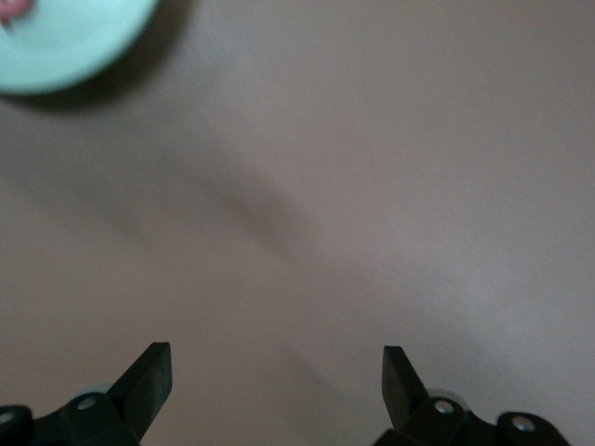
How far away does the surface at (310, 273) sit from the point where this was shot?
0.262 m

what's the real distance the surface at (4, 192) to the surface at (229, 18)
0.201 m

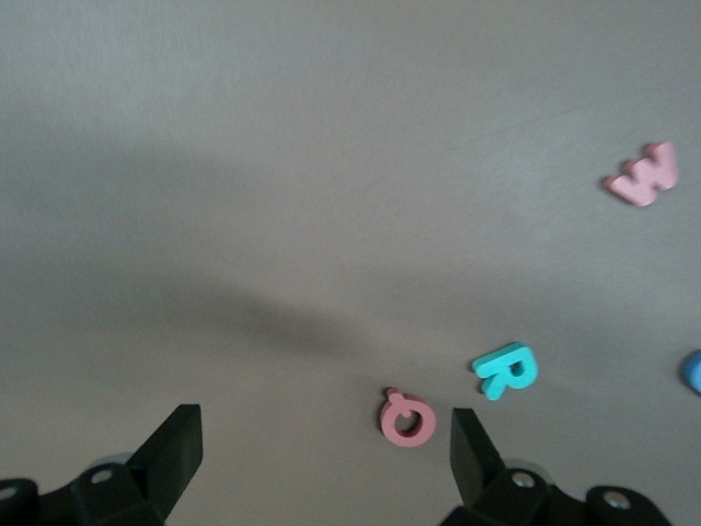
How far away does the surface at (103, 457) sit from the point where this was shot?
0.262 m

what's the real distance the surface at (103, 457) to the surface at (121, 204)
0.159 m

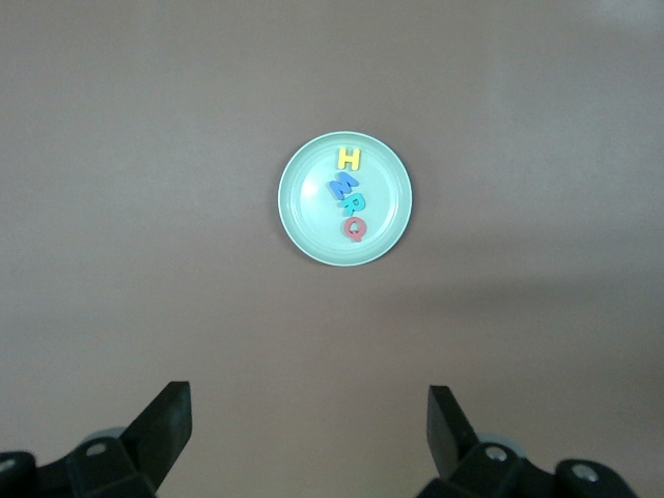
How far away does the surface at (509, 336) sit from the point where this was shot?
0.651 m

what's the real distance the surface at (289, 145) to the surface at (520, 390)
0.545 m

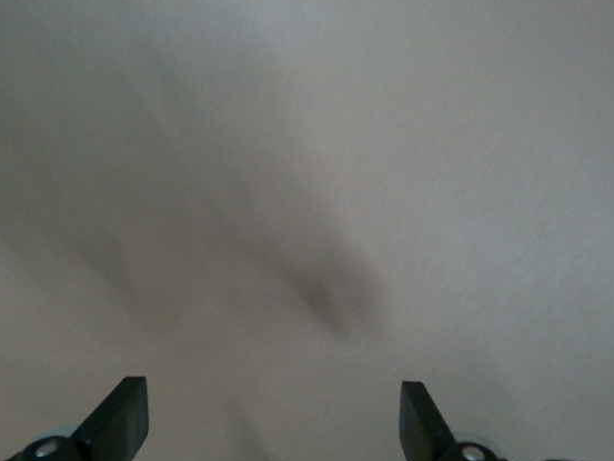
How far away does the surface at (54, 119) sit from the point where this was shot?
0.206 m

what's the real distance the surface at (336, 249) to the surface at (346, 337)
0.044 m

